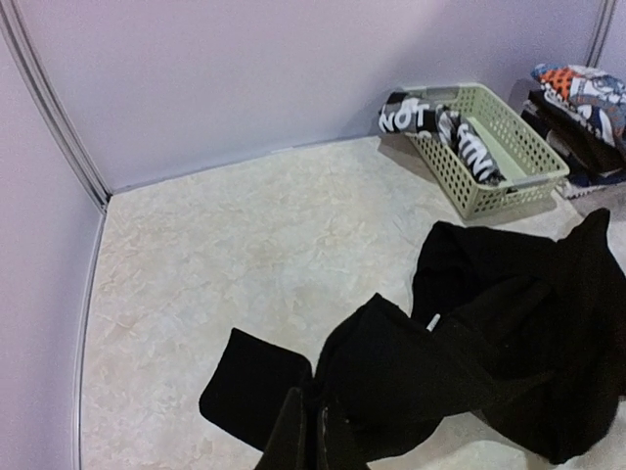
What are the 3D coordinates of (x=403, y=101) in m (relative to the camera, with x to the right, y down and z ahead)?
(0.159, -0.220, 0.527)

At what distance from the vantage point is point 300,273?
445 mm

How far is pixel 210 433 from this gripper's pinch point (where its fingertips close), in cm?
30.4

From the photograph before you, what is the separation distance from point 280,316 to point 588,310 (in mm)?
406

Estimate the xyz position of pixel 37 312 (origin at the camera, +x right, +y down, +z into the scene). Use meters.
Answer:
(-0.376, 0.114, 0.343)

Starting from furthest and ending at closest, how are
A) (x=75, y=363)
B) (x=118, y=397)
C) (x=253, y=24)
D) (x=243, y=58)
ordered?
(x=243, y=58)
(x=253, y=24)
(x=75, y=363)
(x=118, y=397)

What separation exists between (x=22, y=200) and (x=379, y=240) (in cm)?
53.0

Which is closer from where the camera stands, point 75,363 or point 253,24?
point 75,363

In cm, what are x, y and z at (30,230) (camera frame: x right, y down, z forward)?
(-40.8, 0.1, 36.8)

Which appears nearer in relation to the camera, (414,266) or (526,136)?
(414,266)

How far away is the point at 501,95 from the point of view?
2.092ft

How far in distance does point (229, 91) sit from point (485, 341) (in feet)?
1.733

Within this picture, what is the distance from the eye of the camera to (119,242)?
0.502 metres

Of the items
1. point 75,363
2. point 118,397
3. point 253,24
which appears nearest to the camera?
point 118,397

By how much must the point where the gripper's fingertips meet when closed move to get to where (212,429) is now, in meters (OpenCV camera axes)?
(-0.110, 0.171, 0.225)

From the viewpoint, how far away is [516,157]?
552 mm

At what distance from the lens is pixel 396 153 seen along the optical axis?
1.948 feet

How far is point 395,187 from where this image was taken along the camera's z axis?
536mm

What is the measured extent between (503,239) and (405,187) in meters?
0.186

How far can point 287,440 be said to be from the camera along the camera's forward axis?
0.065 metres

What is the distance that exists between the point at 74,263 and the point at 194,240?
22.5 centimetres

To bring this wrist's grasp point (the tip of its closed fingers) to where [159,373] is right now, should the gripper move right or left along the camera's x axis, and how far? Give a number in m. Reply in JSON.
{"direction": "left", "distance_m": 0.188}

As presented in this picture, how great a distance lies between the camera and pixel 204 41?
444 mm

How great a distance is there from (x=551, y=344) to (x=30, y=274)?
0.689 m

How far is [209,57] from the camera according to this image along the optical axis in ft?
1.528

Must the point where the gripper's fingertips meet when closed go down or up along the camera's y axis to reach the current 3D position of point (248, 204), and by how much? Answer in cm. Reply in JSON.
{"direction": "up", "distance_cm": 9.4}

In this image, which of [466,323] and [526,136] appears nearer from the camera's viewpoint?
[466,323]
